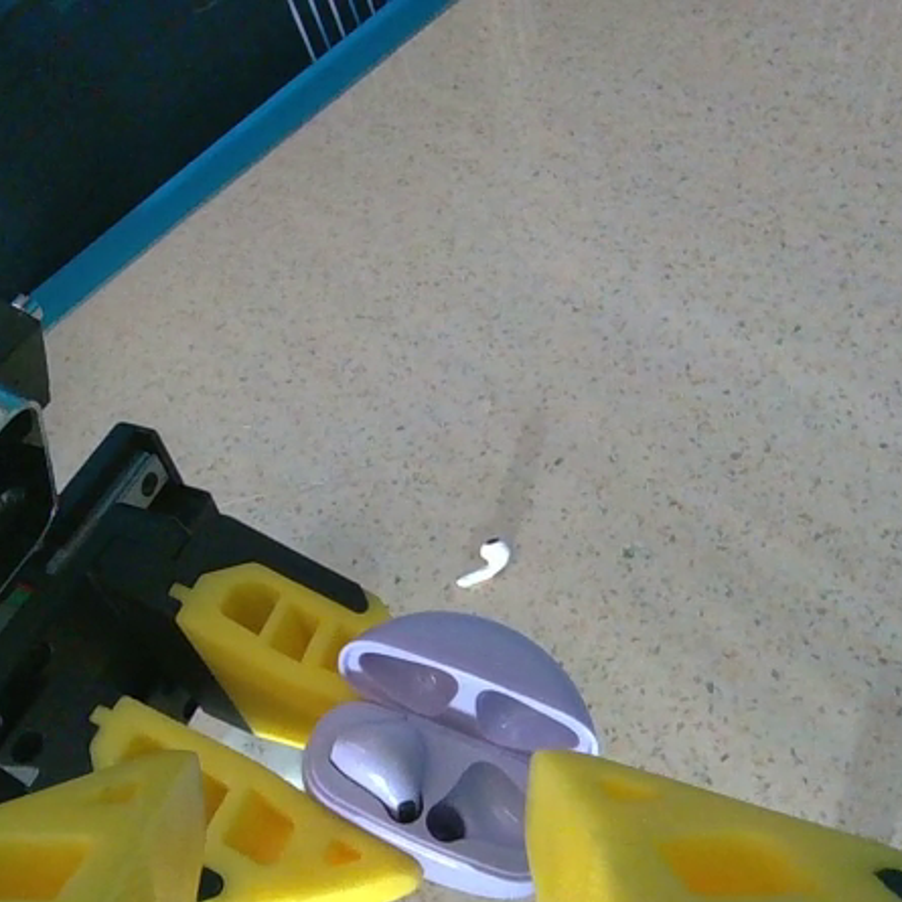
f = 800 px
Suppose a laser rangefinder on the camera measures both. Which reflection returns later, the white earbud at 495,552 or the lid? the white earbud
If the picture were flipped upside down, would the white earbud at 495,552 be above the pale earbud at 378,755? no
